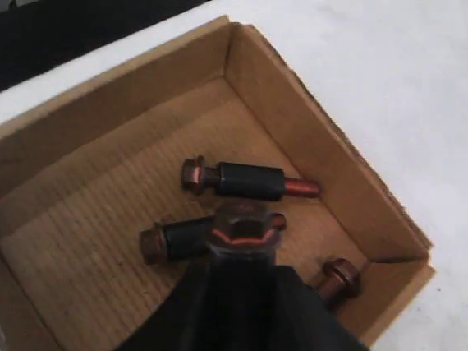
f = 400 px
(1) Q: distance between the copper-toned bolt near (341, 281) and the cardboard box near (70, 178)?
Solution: Roughly 14.3cm.
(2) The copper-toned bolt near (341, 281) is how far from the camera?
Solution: Roughly 20.1cm.
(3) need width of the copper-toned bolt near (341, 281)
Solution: Roughly 2.1cm.
